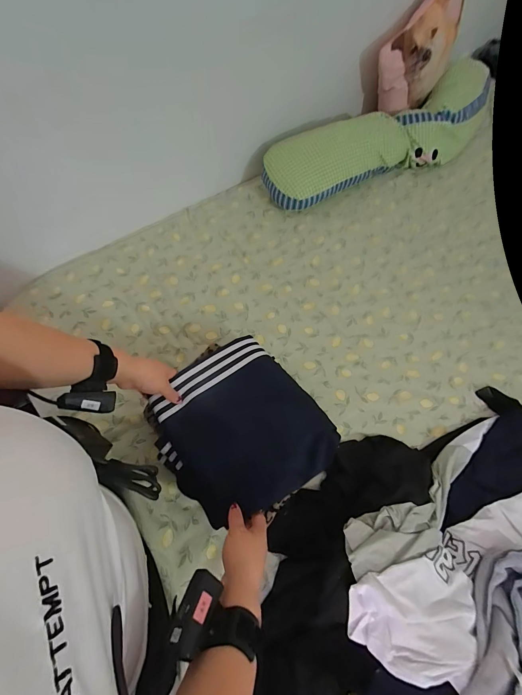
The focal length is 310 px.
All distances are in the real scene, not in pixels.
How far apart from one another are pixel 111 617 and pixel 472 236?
1.083 m

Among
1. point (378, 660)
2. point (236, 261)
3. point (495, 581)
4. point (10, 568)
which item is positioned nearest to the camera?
point (10, 568)

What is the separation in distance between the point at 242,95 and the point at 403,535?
910 mm

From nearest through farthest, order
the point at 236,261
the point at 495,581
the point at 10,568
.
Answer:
1. the point at 10,568
2. the point at 495,581
3. the point at 236,261

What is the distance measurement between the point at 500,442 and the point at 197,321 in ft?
2.322

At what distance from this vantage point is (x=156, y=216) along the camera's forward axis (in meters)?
0.897

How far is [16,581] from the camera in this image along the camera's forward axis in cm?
16.4

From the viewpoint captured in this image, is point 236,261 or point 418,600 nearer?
point 418,600

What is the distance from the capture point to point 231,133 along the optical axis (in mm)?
754

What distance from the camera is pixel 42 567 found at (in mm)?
178

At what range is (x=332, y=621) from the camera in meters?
0.479

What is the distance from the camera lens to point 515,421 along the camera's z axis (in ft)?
2.133

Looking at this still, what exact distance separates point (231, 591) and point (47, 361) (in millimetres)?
343

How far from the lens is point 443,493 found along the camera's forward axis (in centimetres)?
57.8

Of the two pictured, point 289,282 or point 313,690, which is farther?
point 289,282

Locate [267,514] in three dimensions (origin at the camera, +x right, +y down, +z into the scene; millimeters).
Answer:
(12, 279, 510)

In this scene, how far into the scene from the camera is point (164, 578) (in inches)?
21.04

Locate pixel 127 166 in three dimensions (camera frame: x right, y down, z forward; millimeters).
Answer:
(-293, -397, 670)

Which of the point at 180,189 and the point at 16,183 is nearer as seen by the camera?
the point at 16,183

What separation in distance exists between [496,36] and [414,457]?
1523 mm

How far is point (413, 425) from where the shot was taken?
662 mm

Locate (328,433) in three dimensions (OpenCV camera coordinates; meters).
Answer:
(0.112, 0.143, 0.509)

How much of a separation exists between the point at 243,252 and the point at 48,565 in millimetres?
737
